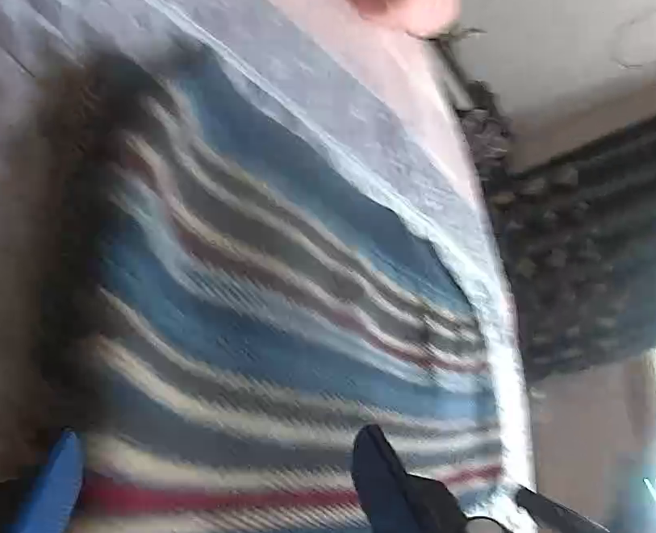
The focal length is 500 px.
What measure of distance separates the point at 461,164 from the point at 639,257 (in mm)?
1960

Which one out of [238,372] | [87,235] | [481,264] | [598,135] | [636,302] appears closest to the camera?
[87,235]

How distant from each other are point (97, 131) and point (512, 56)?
97.55 inches

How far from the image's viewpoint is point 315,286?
284mm

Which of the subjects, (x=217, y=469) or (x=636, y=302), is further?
(x=636, y=302)

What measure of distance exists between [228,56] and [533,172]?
270.7cm

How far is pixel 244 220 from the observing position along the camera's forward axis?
24.2 cm

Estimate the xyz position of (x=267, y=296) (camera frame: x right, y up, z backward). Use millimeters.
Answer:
(-29, -14, -238)

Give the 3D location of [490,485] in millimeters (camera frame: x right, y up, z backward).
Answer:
(198, -240, -506)

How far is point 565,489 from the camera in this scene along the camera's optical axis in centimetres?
219.4

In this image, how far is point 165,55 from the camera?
24.6 cm

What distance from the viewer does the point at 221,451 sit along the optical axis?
180 millimetres

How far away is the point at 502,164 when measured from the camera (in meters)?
2.784

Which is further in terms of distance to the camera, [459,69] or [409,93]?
[459,69]

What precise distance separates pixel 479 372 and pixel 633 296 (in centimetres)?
221.2

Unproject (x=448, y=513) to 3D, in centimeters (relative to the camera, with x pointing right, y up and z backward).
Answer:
(2.5, -4.5, -8.3)

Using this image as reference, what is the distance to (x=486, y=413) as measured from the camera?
0.528 m

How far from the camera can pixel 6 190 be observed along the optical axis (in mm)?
141

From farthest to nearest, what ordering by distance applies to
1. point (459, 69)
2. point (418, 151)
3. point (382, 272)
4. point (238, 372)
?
point (459, 69), point (418, 151), point (382, 272), point (238, 372)

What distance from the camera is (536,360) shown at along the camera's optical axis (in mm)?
2419

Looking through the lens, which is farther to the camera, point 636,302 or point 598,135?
point 598,135

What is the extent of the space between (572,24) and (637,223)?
105.2 centimetres

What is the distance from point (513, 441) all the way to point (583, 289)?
79.30 inches
